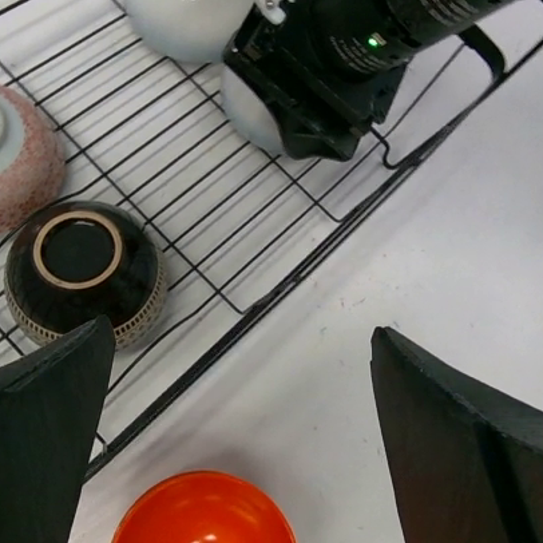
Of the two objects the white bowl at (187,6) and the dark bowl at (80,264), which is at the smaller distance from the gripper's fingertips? the dark bowl
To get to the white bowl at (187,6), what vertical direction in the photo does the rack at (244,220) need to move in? up
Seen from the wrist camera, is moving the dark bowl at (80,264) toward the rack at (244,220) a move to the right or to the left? right
